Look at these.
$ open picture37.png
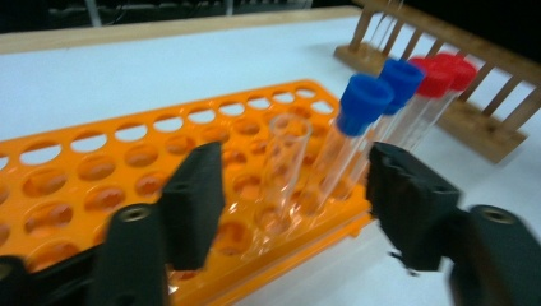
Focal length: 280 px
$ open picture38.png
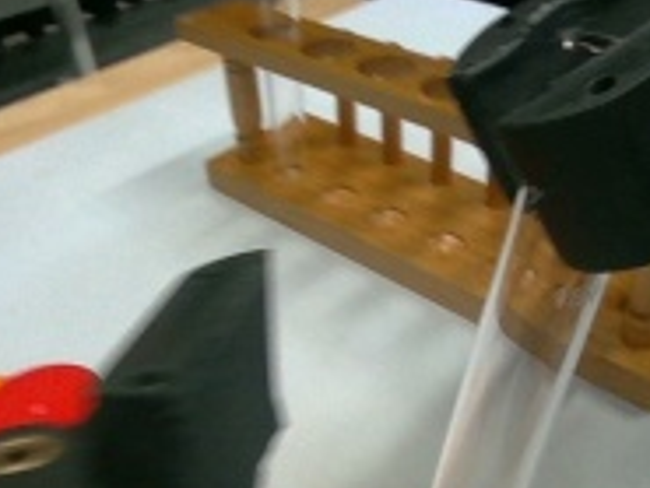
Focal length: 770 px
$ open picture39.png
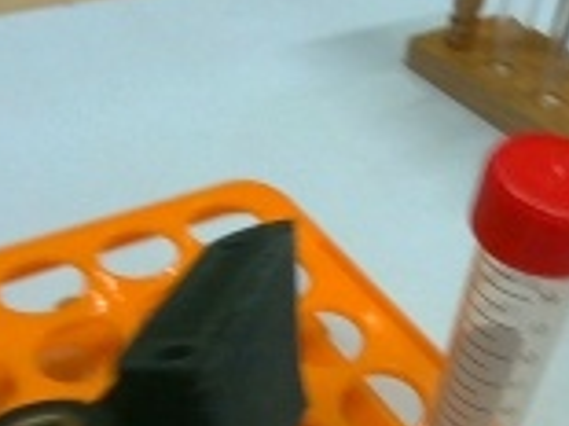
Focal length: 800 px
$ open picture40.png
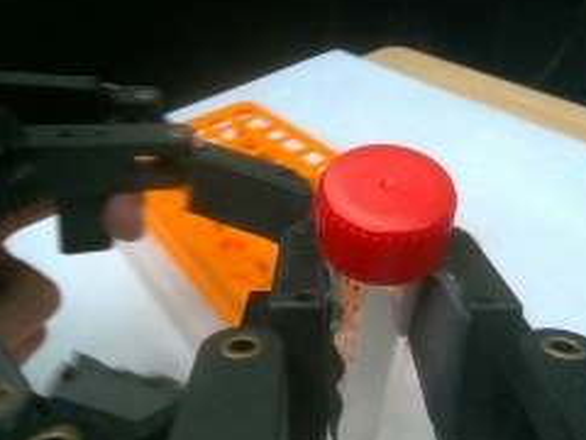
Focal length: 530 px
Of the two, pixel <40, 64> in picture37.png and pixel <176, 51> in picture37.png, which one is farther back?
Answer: Pixel <176, 51> in picture37.png.
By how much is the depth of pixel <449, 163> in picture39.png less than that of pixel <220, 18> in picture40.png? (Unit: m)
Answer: 0.878 meters.
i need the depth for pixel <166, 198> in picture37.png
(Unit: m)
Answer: 0.070 meters.
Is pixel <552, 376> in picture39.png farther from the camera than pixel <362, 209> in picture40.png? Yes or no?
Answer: Yes.
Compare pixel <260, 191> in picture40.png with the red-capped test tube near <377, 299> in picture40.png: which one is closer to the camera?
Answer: The red-capped test tube near <377, 299> in picture40.png.
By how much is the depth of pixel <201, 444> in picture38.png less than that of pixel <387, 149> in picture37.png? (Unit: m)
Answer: 0.021 meters.
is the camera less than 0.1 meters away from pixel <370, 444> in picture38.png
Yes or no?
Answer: No.
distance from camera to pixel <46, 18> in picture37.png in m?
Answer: 1.253 meters.
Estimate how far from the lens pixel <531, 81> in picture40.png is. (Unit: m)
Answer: 1.497 meters.
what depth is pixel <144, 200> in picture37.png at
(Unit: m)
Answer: 0.137 meters.
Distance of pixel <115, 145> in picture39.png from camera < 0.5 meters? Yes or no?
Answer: Yes.
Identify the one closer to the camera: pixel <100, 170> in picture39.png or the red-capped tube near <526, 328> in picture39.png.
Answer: The red-capped tube near <526, 328> in picture39.png.
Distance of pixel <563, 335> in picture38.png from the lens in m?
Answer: 0.096 meters.
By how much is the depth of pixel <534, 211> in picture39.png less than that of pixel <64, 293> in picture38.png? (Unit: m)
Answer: 0.236 meters.
